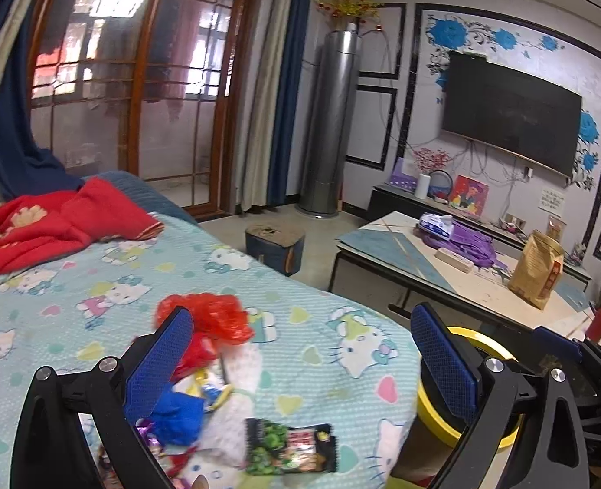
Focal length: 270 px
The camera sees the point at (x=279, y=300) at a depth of 39.4 centimeters.
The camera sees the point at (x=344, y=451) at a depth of 18.7 centimeters.
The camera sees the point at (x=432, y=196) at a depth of 206.7 centimeters.
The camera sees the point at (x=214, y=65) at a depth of 168.2 centimeters.
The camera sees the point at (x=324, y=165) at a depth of 236.0 centimeters.
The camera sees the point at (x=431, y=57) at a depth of 174.6 centimeters.
